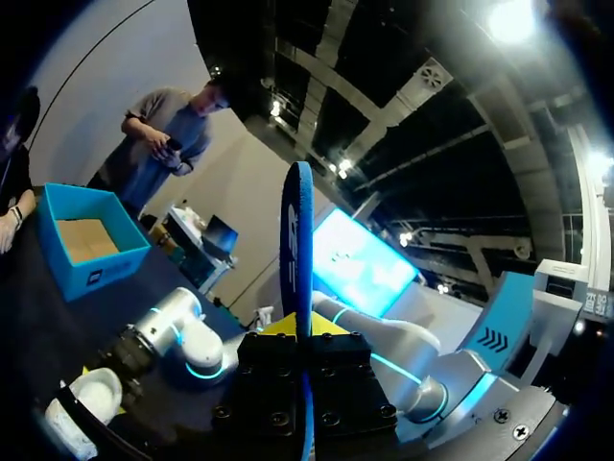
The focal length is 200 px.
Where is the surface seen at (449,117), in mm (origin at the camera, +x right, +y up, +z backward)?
(2804, 2287, -2714)

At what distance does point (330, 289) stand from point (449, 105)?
3.92 m

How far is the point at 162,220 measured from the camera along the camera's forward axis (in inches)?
60.81

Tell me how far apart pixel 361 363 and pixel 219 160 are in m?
2.74

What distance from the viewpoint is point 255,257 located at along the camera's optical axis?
2.25m

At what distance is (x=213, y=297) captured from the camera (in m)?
2.20

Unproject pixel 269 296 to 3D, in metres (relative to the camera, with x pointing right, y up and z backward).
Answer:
(-0.404, -0.679, -2.162)

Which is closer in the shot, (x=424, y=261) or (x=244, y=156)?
(x=244, y=156)

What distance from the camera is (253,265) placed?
2.25 m

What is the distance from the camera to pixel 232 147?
236.3 centimetres

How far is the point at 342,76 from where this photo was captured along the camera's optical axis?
3540 mm

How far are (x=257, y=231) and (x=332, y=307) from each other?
1889 mm

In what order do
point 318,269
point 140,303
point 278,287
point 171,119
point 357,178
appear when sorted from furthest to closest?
point 357,178 > point 278,287 > point 318,269 > point 171,119 > point 140,303

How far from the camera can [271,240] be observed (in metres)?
2.27

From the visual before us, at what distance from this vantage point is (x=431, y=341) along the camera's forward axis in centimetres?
25.6

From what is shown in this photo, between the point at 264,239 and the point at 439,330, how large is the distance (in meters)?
2.50

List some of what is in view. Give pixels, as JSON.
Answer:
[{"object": "insole", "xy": [298, 241]}]

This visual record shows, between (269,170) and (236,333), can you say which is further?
(269,170)
